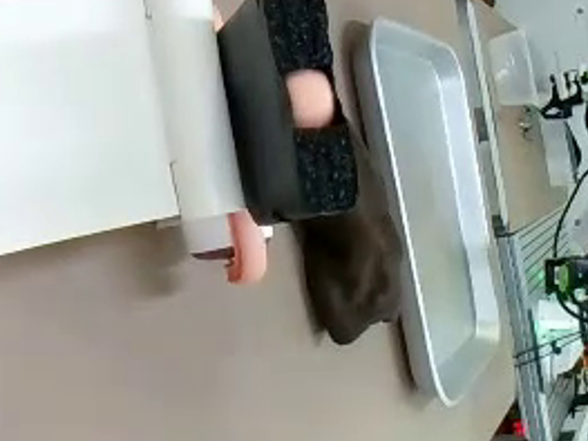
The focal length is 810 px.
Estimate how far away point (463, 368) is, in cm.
83.7
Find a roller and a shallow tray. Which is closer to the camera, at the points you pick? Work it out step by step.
Roller: pixel (184, 99), depth ≈ 29.5 cm
Shallow tray: pixel (437, 164), depth ≈ 88.8 cm
Comparison: 29.5 < 88.8
Answer: roller
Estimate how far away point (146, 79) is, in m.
0.30
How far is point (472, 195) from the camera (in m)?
0.97
